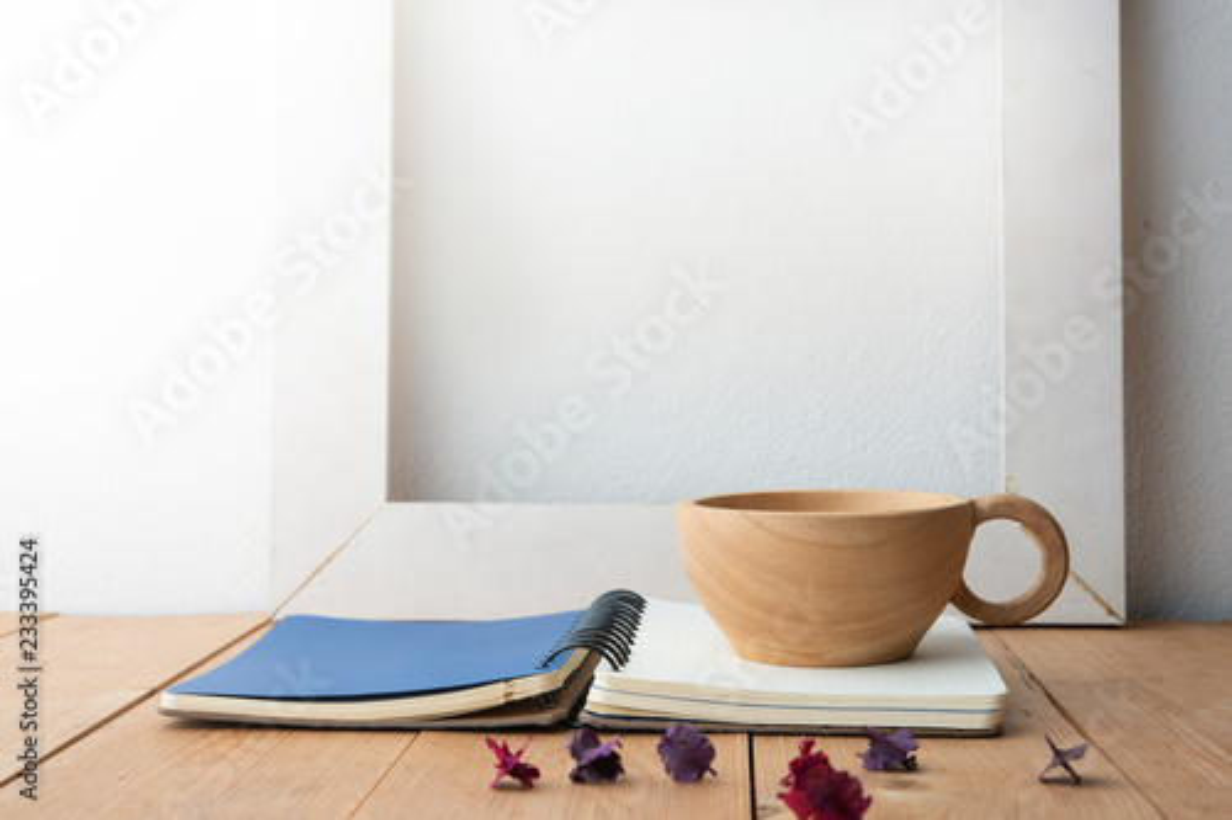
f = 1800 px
Query: Quick one: depth of the wooden cup at [848, 570]? Round it. Don't use digits.
Result: fifty-nine centimetres
Query: Is the camera closer to pixel [981, 294] than to the blue notebook cover? Reply YES or NO.
Result: NO
Query: i need the depth for the cup handle
Round it. Don't use digits.
Result: sixty-three centimetres
Query: Please identify which of the open notebook at [560, 673] and pixel [479, 33] is nearest the camera.
Result: the open notebook at [560, 673]
